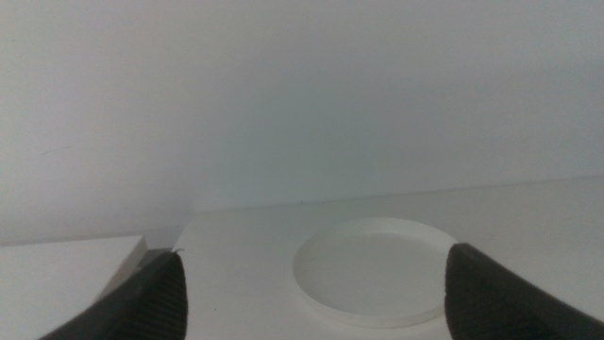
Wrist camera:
Q: how far are the fingertips from the white bowl located at (372, 272)?
Answer: 372 millimeters away.
